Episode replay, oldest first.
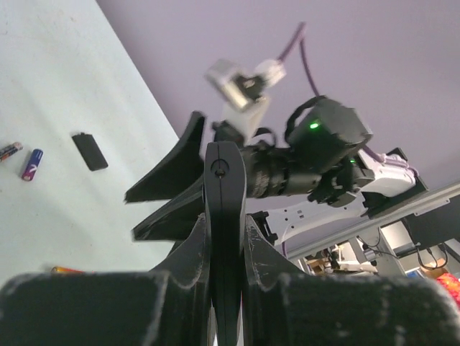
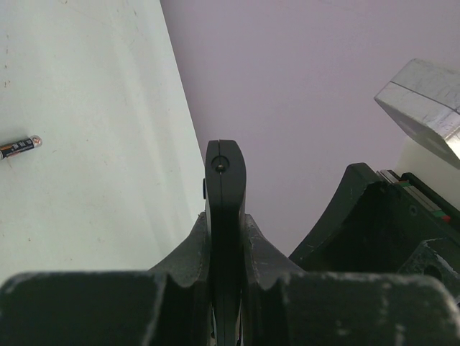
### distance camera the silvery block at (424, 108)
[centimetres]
10.5 cm.

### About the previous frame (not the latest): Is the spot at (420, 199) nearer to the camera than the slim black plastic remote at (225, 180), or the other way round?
The slim black plastic remote at (225, 180).

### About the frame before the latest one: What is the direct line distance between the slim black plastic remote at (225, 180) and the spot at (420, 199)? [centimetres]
Roughly 90.6 cm.

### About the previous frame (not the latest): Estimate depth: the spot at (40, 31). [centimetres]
That's 44.4 cm.

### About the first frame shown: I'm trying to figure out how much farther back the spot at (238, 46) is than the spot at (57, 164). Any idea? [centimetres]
Roughly 40.5 cm farther from the camera.

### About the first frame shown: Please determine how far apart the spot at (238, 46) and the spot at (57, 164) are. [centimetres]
I get 57.6 cm.

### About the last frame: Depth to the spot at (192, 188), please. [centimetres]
Roughly 57.9 cm.

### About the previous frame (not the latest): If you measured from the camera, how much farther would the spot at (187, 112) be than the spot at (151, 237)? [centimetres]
57.3 cm farther.

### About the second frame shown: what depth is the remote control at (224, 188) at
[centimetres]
Looks like 8.6 cm.

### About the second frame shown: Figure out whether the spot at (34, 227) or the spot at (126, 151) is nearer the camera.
Looks like the spot at (34, 227).

